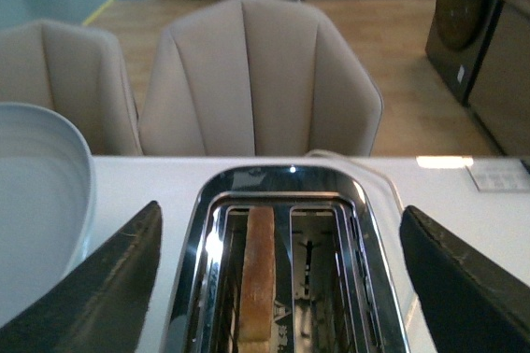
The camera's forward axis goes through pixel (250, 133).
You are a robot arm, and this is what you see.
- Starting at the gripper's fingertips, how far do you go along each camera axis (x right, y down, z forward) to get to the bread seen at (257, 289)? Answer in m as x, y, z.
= (-0.004, 0.075, 0.129)
